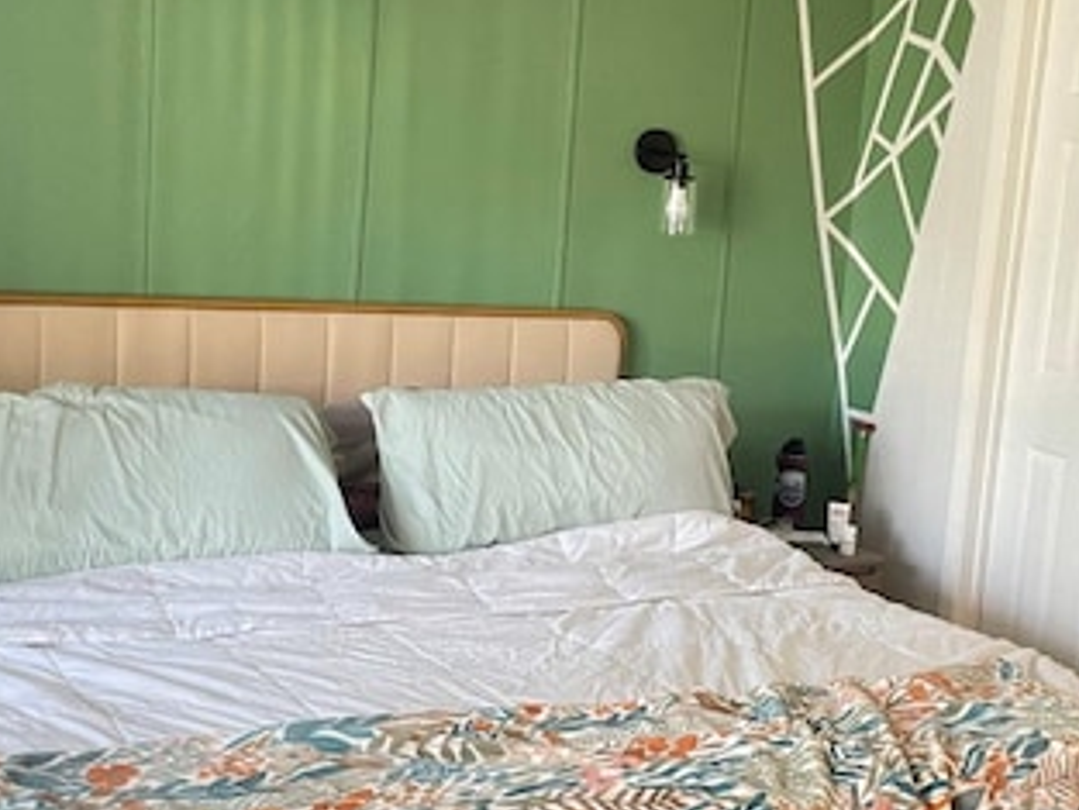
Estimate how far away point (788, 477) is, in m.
4.496
